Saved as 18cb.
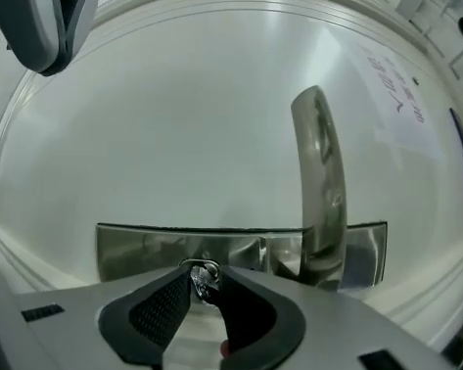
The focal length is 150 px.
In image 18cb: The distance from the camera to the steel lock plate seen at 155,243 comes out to 11.8 cm.
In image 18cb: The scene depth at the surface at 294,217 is 13.4 cm.
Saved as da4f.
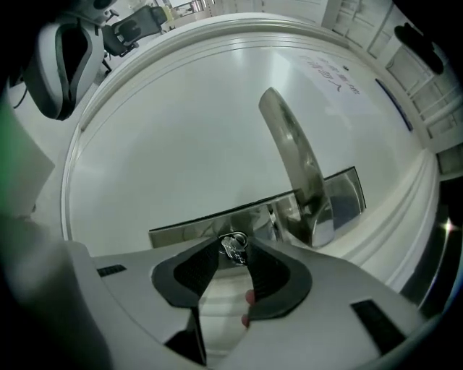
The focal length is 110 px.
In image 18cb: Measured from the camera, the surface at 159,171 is 14.0 cm away.
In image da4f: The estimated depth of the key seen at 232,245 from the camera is 12.4 cm.
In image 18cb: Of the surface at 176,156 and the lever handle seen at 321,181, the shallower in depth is the lever handle seen at 321,181.
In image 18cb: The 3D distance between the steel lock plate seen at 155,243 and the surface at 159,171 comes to 7.2 cm.
